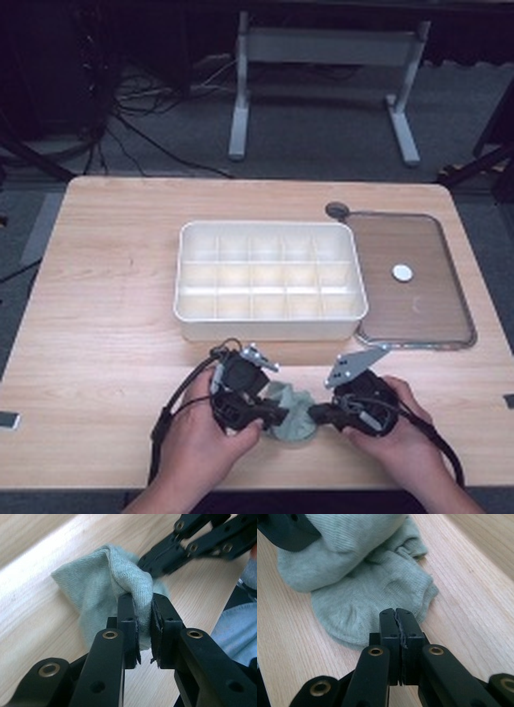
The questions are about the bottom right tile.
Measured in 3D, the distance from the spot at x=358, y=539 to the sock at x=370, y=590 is 31 mm.
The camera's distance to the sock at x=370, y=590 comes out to 107 mm.
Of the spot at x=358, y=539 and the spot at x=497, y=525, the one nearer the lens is the spot at x=358, y=539.
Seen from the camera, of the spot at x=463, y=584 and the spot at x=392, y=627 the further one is the spot at x=463, y=584.
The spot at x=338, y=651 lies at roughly 114 mm from the camera.
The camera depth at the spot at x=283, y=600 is 131 mm.
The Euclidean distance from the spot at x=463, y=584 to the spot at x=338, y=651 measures 94 mm.
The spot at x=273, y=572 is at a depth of 140 mm.
